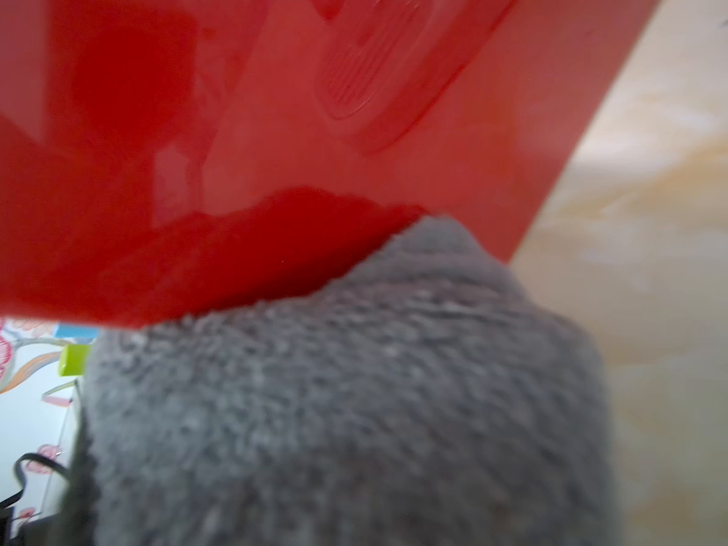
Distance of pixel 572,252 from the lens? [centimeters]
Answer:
Around 10.1 cm.
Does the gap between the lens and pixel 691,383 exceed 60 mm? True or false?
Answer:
True.
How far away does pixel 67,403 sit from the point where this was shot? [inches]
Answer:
Around 18.9 in.
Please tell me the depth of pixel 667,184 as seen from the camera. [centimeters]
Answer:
Around 9.0 cm.
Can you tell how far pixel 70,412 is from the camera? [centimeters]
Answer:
Around 47.6 cm.
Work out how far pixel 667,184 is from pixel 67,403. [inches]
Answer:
Around 29.0 in.
